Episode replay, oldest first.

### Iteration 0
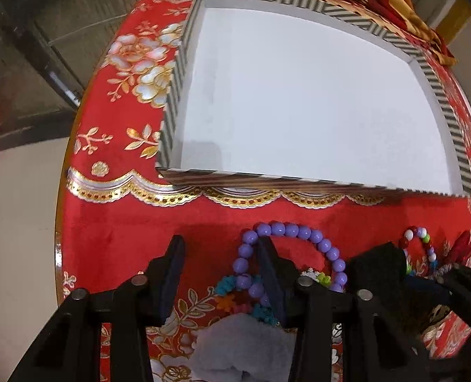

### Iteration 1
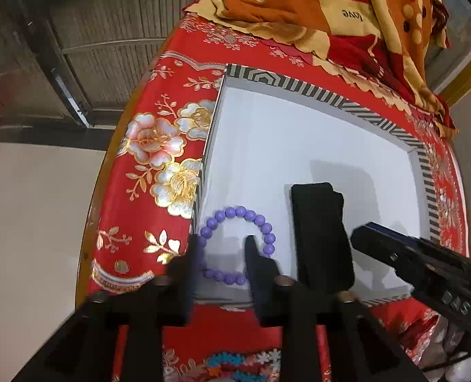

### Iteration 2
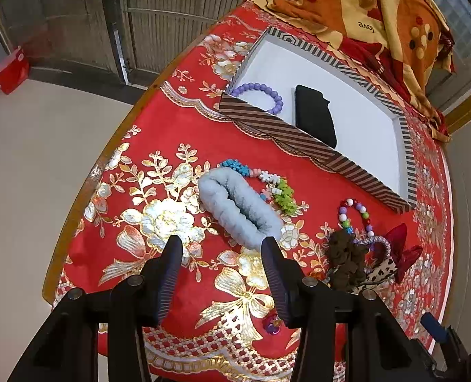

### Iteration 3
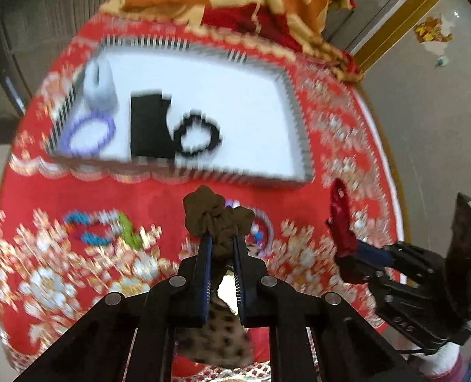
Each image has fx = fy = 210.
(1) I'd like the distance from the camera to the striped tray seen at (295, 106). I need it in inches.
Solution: 12.3 inches
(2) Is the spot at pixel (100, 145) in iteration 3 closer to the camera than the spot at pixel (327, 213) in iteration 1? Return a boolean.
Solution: False
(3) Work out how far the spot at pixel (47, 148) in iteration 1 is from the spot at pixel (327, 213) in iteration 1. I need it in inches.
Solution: 59.8 inches
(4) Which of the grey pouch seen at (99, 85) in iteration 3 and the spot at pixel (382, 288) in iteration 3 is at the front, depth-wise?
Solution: The spot at pixel (382, 288) in iteration 3
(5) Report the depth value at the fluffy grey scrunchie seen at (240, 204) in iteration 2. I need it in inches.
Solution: 6.7 inches
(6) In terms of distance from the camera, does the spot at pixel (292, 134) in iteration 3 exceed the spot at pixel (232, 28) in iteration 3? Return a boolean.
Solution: False
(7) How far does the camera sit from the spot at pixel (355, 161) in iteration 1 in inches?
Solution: 8.9 inches
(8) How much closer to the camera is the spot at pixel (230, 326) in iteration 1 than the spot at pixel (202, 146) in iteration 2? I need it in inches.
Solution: 2.8 inches
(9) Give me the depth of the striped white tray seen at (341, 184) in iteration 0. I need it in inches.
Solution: 4.0 inches
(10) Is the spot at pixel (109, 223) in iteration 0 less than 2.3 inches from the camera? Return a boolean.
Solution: False
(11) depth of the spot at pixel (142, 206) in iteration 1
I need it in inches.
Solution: 6.5 inches
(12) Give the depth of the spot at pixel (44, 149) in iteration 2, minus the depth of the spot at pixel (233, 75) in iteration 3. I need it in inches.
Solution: 23.0 inches
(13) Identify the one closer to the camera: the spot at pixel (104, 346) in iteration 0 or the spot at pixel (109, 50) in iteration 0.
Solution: The spot at pixel (104, 346) in iteration 0
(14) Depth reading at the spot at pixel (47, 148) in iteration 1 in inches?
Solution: 36.2 inches
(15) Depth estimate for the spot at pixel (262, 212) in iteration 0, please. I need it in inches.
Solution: 5.3 inches
